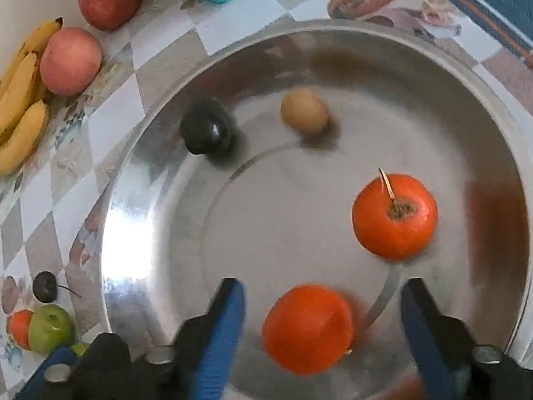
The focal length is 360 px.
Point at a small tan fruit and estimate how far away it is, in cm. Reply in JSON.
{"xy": [304, 111], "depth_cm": 18.5}
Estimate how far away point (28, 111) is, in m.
0.290
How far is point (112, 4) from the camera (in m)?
0.288
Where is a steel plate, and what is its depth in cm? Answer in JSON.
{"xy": [526, 156], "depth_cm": 12.5}
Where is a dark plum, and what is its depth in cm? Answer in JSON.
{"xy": [207, 133], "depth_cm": 19.8}
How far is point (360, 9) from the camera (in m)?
0.215
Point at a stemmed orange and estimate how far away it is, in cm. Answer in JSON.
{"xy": [395, 216], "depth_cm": 13.8}
